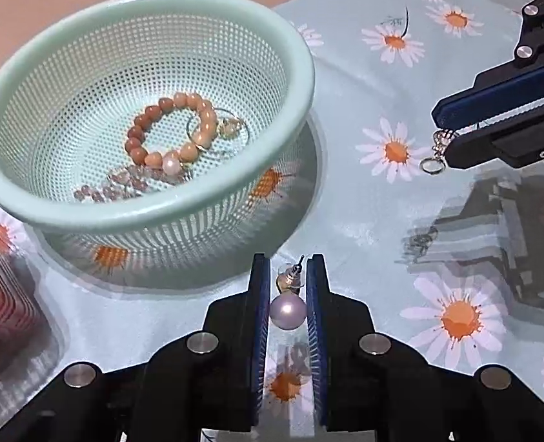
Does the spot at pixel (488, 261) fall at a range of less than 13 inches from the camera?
yes
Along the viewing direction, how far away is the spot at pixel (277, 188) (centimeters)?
about 25.7 centimeters
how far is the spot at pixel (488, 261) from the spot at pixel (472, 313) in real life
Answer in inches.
about 1.5 inches
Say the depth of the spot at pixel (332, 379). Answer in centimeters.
about 7.8 centimeters
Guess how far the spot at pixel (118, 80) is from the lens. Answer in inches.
about 11.5 inches
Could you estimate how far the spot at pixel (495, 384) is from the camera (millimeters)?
about 67 millimeters
